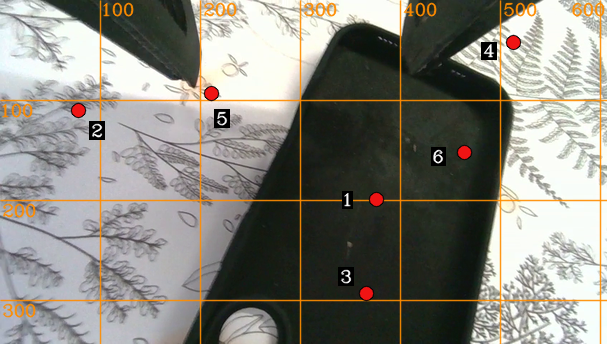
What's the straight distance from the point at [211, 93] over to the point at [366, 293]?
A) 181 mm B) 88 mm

B)

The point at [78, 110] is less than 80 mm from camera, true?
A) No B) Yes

A)

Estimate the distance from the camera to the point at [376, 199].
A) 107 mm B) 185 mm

A)

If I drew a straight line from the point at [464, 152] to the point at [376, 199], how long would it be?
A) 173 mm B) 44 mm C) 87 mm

B)

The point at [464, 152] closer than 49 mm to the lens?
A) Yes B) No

B)

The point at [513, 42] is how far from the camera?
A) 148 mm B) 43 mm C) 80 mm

A)

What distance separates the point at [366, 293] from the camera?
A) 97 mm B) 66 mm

A)

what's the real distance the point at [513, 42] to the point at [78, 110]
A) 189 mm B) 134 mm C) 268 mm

A)

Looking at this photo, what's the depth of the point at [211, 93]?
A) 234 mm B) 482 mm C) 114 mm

C)

